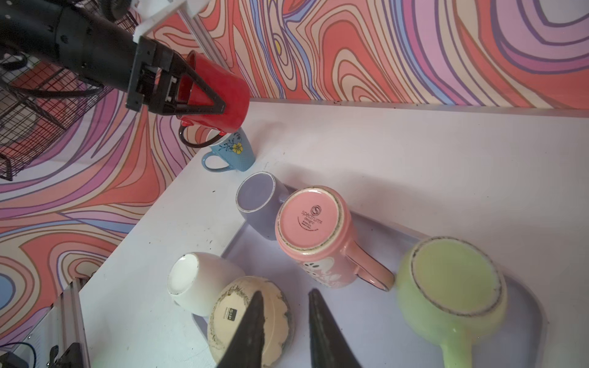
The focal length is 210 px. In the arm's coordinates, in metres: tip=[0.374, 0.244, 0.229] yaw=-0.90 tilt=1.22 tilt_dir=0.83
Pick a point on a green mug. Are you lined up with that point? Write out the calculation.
Green mug: pixel (451, 281)
Going straight down, the gripper lands at: (352, 345)
Error right in the picture ≈ 0.096 m
Error up in the picture ≈ 0.026 m
Picture right, in the arm's axes = (cos(yaw), sin(yaw)) = (cos(-0.90), sin(-0.90)) = (0.622, -0.783)
Picture up, in the arm's axes = (-sin(yaw), cos(yaw)) = (0.783, 0.622)
Move = error right × picture right + error up × picture up = 0.096 × (0.622, -0.783) + 0.026 × (0.783, 0.622) = (0.080, -0.059) m
Goal = tip + move = (0.374, 0.244) + (0.080, -0.059) = (0.454, 0.185) m
Length of the move = √(0.080² + (-0.059)²) = 0.099 m
Lined up (within 0.02 m)? 0.099 ≥ 0.02, so no
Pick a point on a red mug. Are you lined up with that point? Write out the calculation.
Red mug: pixel (232, 88)
Going straight down, the gripper lands at: (352, 345)
Error right in the picture ≈ -0.077 m
Error up in the picture ≈ 0.265 m
Picture right, in the arm's axes = (cos(yaw), sin(yaw)) = (cos(-0.90), sin(-0.90)) = (0.622, -0.783)
Picture up, in the arm's axes = (-sin(yaw), cos(yaw)) = (0.783, 0.622)
Move = error right × picture right + error up × picture up = -0.077 × (0.622, -0.783) + 0.265 × (0.783, 0.622) = (0.160, 0.225) m
Goal = tip + move = (0.374, 0.244) + (0.160, 0.225) = (0.534, 0.469) m
Length of the move = √(0.160² + 0.225²) = 0.276 m
Lined up (within 0.02 m)? 0.276 ≥ 0.02, so no
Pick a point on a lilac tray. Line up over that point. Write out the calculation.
Lilac tray: pixel (383, 343)
Going straight down, the gripper lands at: (352, 345)
Error right in the picture ≈ 0.034 m
Error up in the picture ≈ 0.001 m
Picture right, in the arm's axes = (cos(yaw), sin(yaw)) = (cos(-0.90), sin(-0.90)) = (0.622, -0.783)
Picture up, in the arm's axes = (-sin(yaw), cos(yaw)) = (0.783, 0.622)
Move = error right × picture right + error up × picture up = 0.034 × (0.622, -0.783) + 0.001 × (0.783, 0.622) = (0.022, -0.026) m
Goal = tip + move = (0.374, 0.244) + (0.022, -0.026) = (0.396, 0.218) m
Length of the move = √(0.022² + (-0.026)²) = 0.034 m
Lined up before moving (within 0.02 m)? 0.034 ≥ 0.02, so no
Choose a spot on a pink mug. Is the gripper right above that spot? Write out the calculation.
Pink mug: pixel (316, 230)
Going straight down, the gripper lands at: (352, 345)
Error right in the picture ≈ -0.003 m
Error up in the picture ≈ 0.084 m
Picture right, in the arm's axes = (cos(yaw), sin(yaw)) = (cos(-0.90), sin(-0.90)) = (0.622, -0.783)
Picture up, in the arm's axes = (-sin(yaw), cos(yaw)) = (0.783, 0.622)
Move = error right × picture right + error up × picture up = -0.003 × (0.622, -0.783) + 0.084 × (0.783, 0.622) = (0.064, 0.055) m
Goal = tip + move = (0.374, 0.244) + (0.064, 0.055) = (0.438, 0.299) m
Length of the move = √(0.064² + 0.055²) = 0.084 m
Lined up (within 0.02 m)? 0.084 ≥ 0.02, so no
